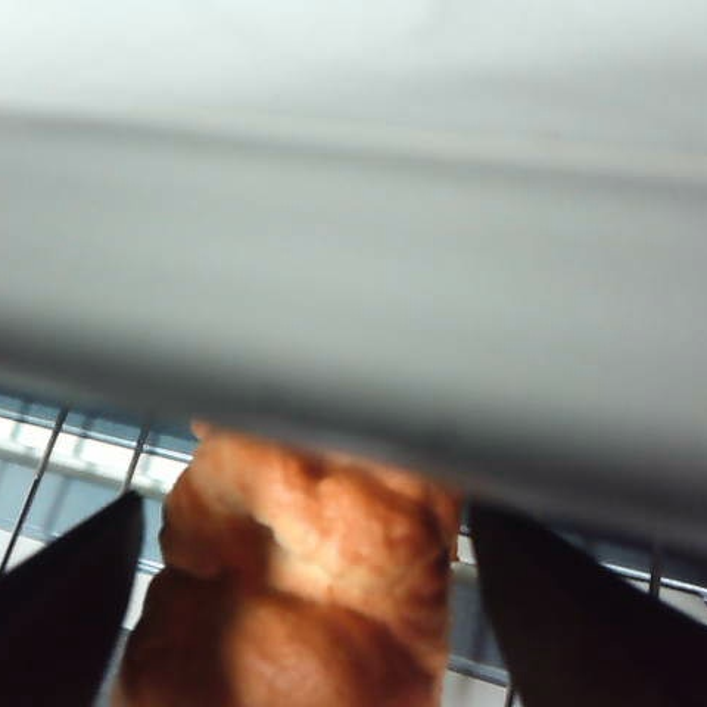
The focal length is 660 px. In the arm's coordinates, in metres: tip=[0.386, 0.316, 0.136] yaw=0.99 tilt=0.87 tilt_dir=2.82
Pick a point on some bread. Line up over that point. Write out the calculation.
Bread: pixel (299, 589)
Where the gripper would land: (308, 510)
Offset right in the image: about 0.005 m
Offset up in the image: about -0.016 m
Image right, in the arm's axes = (cos(yaw), sin(yaw)) = (cos(0.99), sin(0.99)) = (0.549, 0.836)
Image up, in the arm's axes = (-sin(yaw), cos(yaw)) = (-0.836, 0.549)
Move = offset right * image right + offset up * image up = 0.005 * (0.549, 0.836) + (-0.016) * (-0.836, 0.549) = (0.016, -0.005) m
Target = tip + move = (0.386, 0.316) + (0.016, -0.005) = (0.402, 0.311) m
Distance to move = sqrt(0.016^2 + (-0.005)^2) = 0.017 m
Lined up before moving (within 0.02 m)? 0.017 < 0.02, so yes
